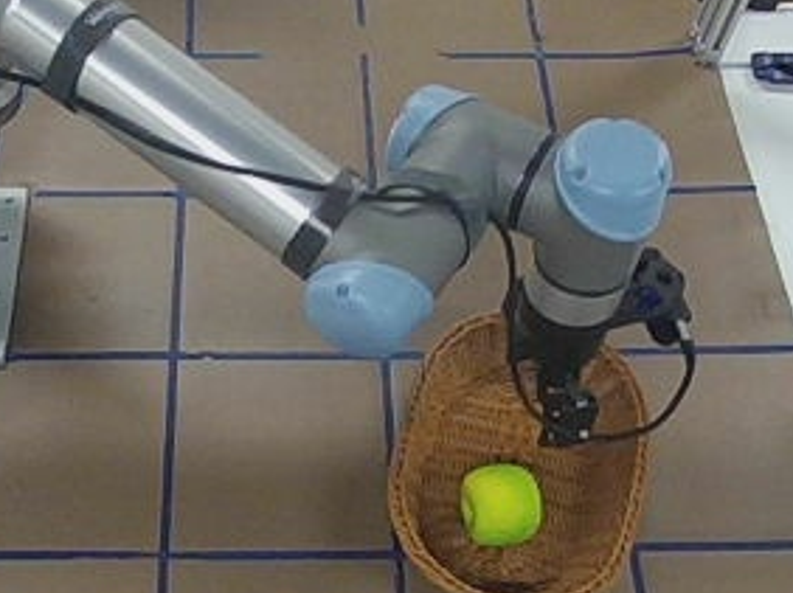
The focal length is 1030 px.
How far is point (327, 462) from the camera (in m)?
1.12
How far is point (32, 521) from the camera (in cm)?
108.6
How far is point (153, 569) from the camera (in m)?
1.06
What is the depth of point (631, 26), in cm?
144.8
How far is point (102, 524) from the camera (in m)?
1.08
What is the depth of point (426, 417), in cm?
109.3
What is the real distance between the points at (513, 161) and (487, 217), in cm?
4.5
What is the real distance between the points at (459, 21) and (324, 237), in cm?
92.0
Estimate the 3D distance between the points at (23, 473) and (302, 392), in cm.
31.8
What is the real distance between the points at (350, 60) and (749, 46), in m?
0.61
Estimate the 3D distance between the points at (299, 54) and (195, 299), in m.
0.43
